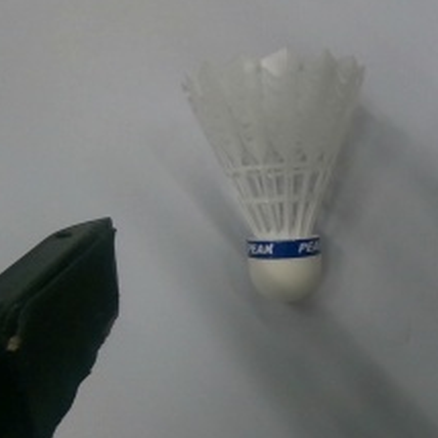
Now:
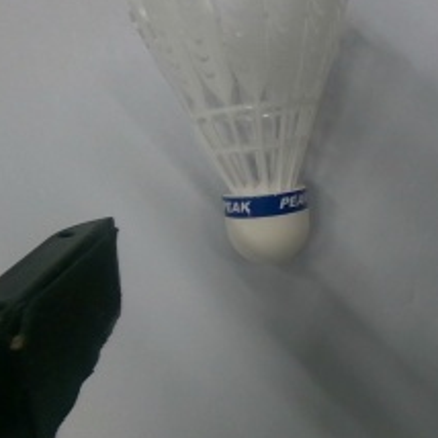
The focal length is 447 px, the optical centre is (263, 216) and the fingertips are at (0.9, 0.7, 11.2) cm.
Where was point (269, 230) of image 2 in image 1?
[288, 270]
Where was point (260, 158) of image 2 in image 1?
[284, 208]
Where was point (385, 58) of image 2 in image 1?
[388, 132]
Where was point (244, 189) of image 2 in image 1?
[268, 234]
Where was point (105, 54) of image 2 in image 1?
[149, 114]
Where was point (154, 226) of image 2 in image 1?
[179, 264]
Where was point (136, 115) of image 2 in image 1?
[171, 167]
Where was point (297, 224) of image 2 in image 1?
[312, 266]
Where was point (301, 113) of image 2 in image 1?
[320, 173]
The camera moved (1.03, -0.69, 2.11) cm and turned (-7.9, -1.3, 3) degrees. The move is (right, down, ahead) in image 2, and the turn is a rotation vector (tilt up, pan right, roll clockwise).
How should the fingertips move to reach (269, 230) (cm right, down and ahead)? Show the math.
Same point in image 1: (288, 270)
Lens distortion: small
With the camera's turn undone = (288, 270) rotated by (7.9, 1.3, -3) degrees = (299, 207)
Disparity in x = 299 - 269 = 30 px
Pixels from centre = 299 - 263 = 36 px
Depth = (focal length × move right - pixels from centre × move ahead) / disparity = (447 × 1.03 - 36 × 2.11) / 30 = (460.41 - 75.96) / 30 = 384.45 / 30 = 12.8 cm
Right of the camera = (x - centre x) × depth / focal length = (269 - 263) × 12.8 / 447 = 0.2 cm
Down from the camera = (y - centre y) × depth / focal length = (230 - 216) × 12.8 / 447 = 0.4 cm
From the fingertips = (right, down, depth) - fingertips = (0.2, 0.4, 12.8) - (0.9, 0.7, 11.2) = (-0.7, -0.3, 1.6) cm
Is that point where the fingertips would close? no
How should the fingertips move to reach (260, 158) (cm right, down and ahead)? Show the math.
Same point in image 1: (284, 208)
Lens distortion: small
With the camera's turn undone = (284, 208) rotated by (7.9, 1.3, -3) degrees = (292, 144)
Disparity in x = 292 - 260 = 32 px
Pixels from centre = 292 - 263 = 29 px
Depth = (focal length × move right - pixels from centre × move ahead) / disparity = (447 × 1.03 - 29 × 2.11) / 32 = (460.41 - 61.19) / 32 = 399.22 / 32 = 12.5 cm
Right of the camera = (x - centre x) × depth / focal length = (260 - 263) × 12.5 / 447 = -0.1 cm
Down from the camera = (y - centre y) × depth / focal length = (158 - 216) × 12.5 / 447 = -1.6 cm
From the fingertips = (right, down, depth) - fingertips = (-0.1, -1.6, 12.5) - (0.9, 0.7, 11.2) = (-1.0, -2.3, 1.3) cm
Is that point where the fingertips would close? no
